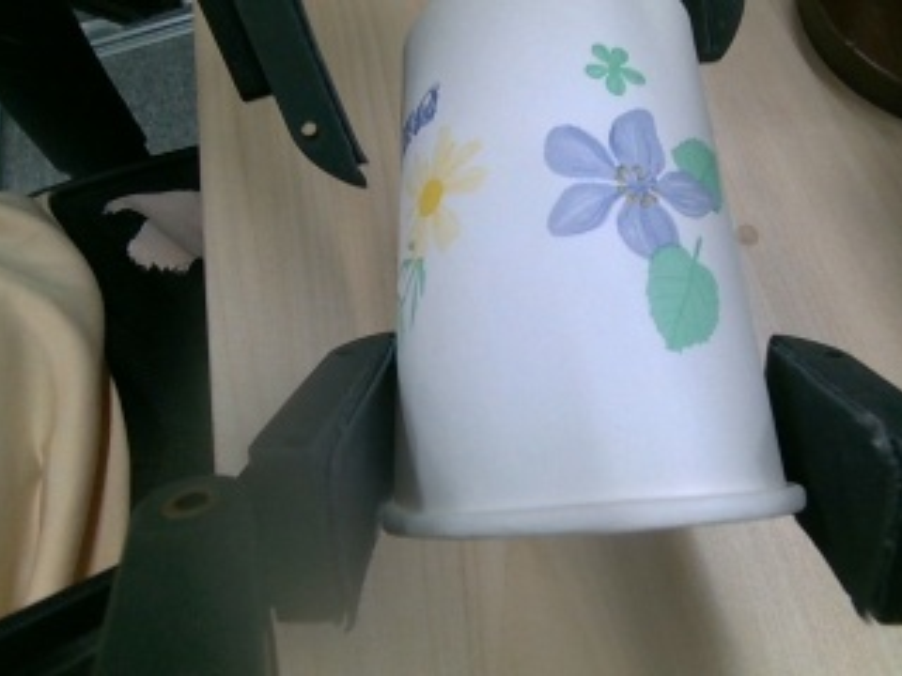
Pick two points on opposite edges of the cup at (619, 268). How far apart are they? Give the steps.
Actual size ≈ 4.2 cm
Edge pixels: (398, 268), (739, 268)
Size in pixels = 739 − 398 = 341 px
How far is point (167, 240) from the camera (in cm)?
27.4
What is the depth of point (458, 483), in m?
0.06
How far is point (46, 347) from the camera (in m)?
0.22
